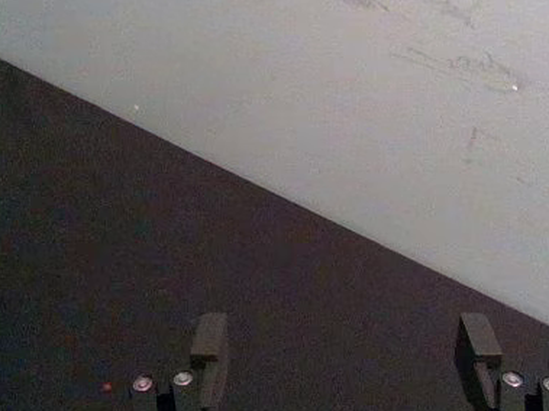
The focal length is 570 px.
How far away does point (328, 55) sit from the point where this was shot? 395 mm
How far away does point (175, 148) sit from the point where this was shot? 454 mm
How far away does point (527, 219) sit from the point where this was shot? 397 mm
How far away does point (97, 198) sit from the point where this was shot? 378 mm
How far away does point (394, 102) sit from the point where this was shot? 392 mm
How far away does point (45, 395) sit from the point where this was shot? 269 mm
